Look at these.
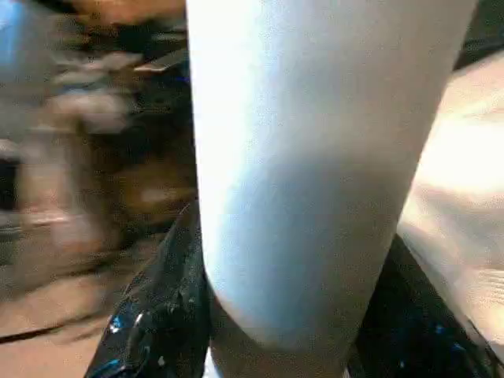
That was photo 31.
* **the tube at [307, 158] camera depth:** 5.4 cm
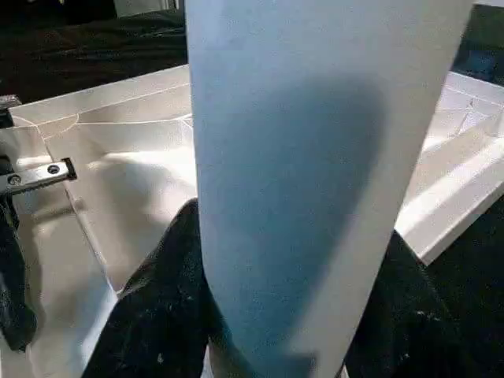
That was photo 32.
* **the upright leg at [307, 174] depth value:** 5.1 cm
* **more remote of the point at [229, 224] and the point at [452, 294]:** the point at [452, 294]
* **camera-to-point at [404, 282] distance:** 6.8 cm
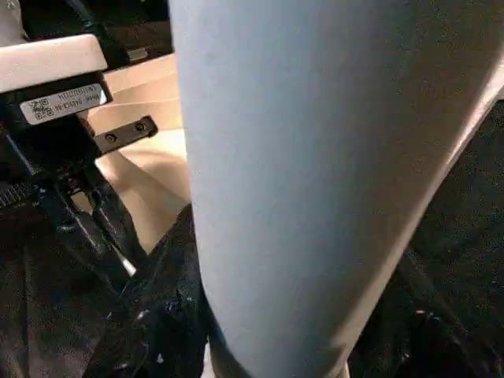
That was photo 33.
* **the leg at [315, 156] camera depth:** 4.6 cm
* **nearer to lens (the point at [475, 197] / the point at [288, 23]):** the point at [288, 23]
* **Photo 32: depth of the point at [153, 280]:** 6.5 cm
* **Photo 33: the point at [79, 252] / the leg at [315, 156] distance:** 19.8 cm
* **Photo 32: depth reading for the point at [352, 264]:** 6.3 cm
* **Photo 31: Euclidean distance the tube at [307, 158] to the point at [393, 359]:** 5.0 cm
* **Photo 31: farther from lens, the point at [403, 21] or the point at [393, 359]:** the point at [393, 359]
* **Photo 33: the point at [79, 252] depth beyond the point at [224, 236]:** 13.7 cm
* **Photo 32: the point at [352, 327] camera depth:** 7.4 cm
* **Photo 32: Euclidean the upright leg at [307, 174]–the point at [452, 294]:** 22.0 cm
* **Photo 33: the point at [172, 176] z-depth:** 28.8 cm
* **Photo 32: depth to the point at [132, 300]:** 6.1 cm
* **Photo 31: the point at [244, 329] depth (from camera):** 7.4 cm
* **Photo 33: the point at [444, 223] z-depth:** 23.8 cm
